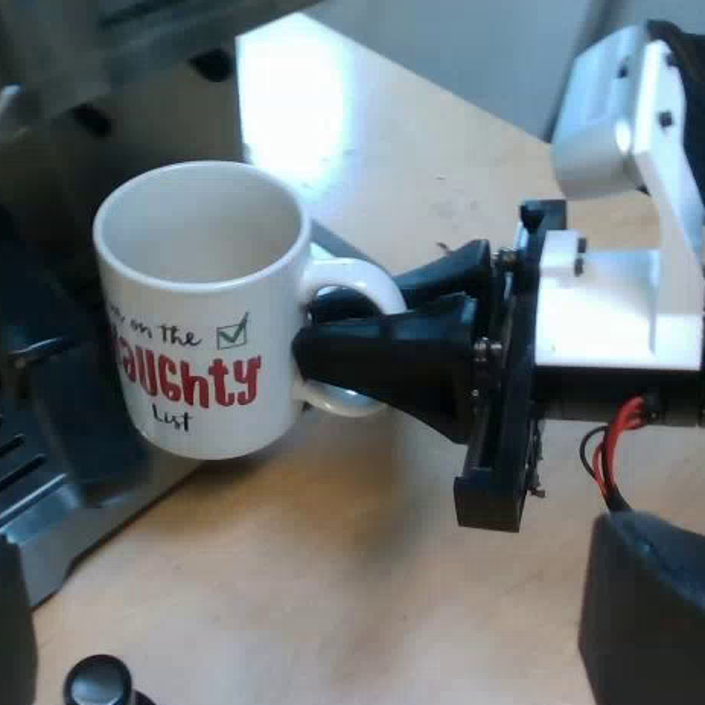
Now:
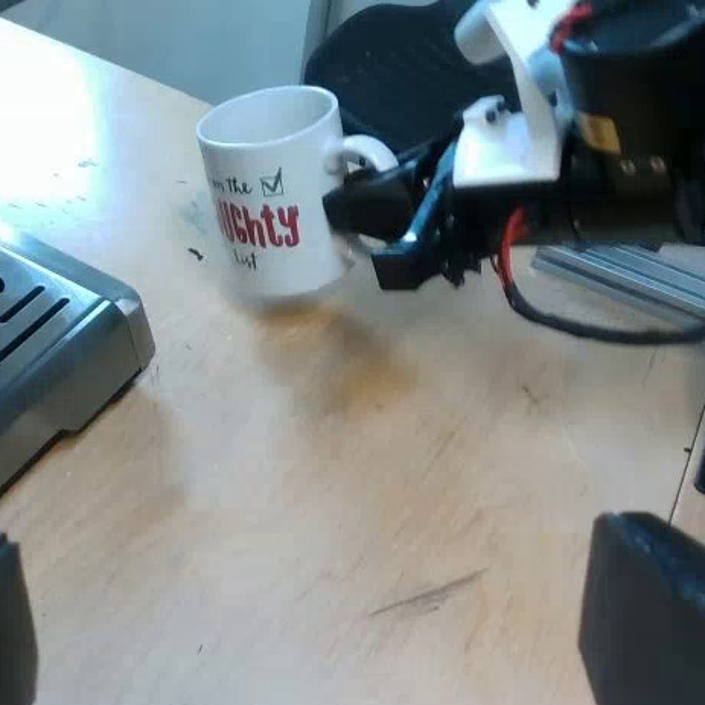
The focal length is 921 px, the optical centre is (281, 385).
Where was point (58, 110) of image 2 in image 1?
[332, 100]
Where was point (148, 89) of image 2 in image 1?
[419, 88]
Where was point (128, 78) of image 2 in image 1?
[401, 76]
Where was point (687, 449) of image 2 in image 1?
out of view
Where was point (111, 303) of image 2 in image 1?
hidden
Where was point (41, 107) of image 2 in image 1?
[317, 95]
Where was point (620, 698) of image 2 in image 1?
on the gripper
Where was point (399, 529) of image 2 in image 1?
hidden
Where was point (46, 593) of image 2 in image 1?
[271, 536]
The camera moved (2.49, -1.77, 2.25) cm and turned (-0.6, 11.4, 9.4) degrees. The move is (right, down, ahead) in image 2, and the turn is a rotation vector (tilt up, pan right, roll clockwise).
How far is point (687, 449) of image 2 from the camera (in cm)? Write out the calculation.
Match in image 1: out of view, so can't triangulate
Estimated depth ≈ 53.4 cm
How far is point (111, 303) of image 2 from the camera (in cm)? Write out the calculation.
Match in image 1: hidden, so can't triangulate
Estimated depth ≈ 48.1 cm
